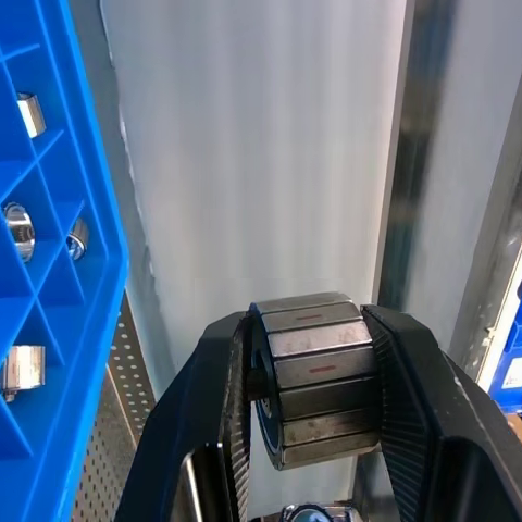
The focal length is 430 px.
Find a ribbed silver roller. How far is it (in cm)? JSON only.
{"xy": [319, 401], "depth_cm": 8.4}
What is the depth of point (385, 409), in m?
0.085
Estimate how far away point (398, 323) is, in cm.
8.6
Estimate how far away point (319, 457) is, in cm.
9.0
